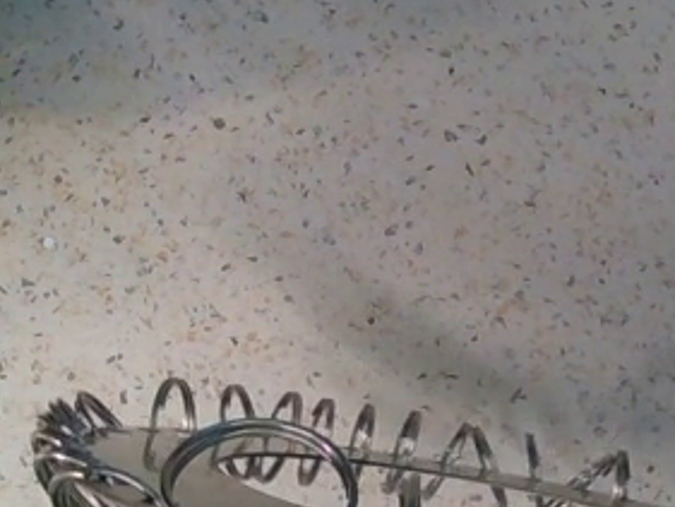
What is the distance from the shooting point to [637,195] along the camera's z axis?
0.279 meters

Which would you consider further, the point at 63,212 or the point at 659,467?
the point at 63,212

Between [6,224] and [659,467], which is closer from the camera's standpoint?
[659,467]

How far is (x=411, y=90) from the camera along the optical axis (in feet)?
0.951

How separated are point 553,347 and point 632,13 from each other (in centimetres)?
10.8

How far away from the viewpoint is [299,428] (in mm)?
275

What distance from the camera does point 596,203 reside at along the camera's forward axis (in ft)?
0.916

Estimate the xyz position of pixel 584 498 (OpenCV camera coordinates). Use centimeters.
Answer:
(7.1, 7.0, 26.4)

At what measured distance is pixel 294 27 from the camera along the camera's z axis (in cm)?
29.6

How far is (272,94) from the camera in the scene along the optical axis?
0.293 meters

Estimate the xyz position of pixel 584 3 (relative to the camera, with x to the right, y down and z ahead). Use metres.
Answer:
(0.078, -0.078, 0.291)

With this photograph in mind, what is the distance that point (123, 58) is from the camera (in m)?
0.299

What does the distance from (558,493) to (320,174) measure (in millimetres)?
117

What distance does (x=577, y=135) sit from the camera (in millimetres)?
283

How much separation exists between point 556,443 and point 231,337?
10.0 cm

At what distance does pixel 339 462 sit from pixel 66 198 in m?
0.115

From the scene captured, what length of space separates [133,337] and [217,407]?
3.3 centimetres

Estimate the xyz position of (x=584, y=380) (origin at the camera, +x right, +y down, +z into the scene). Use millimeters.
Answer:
(72, 37, 270)

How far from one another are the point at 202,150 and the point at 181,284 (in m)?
0.042

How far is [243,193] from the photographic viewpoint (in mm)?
288
